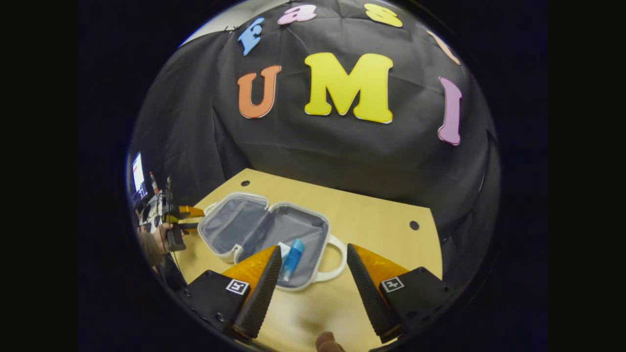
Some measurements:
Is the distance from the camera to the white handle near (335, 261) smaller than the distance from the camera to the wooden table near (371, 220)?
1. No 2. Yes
2. Yes
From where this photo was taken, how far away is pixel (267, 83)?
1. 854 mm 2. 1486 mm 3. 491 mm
3. 491 mm
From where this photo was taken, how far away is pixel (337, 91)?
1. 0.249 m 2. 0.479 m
2. 0.479 m
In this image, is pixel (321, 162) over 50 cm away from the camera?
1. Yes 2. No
1. Yes
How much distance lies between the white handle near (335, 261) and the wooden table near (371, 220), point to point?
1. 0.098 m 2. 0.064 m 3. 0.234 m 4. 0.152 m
3. 0.234 m
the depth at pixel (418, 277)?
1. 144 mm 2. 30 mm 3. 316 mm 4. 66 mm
4. 66 mm
